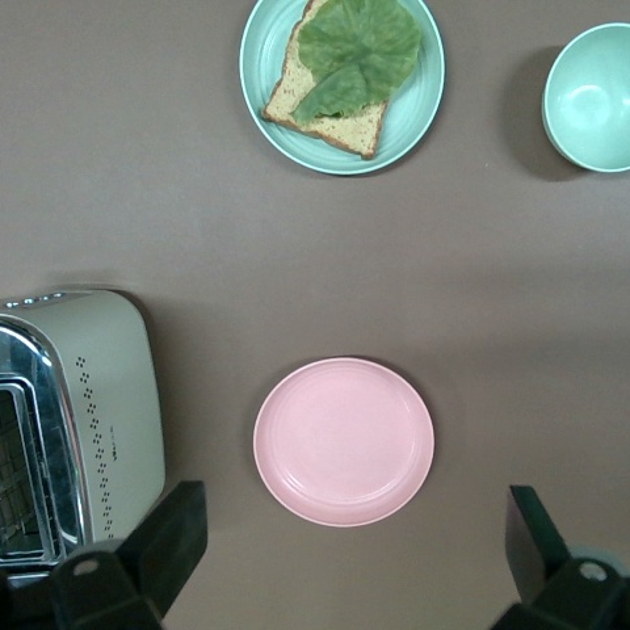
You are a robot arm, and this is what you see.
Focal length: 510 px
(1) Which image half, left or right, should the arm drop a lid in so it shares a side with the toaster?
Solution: left
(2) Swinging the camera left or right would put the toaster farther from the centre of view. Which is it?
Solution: right
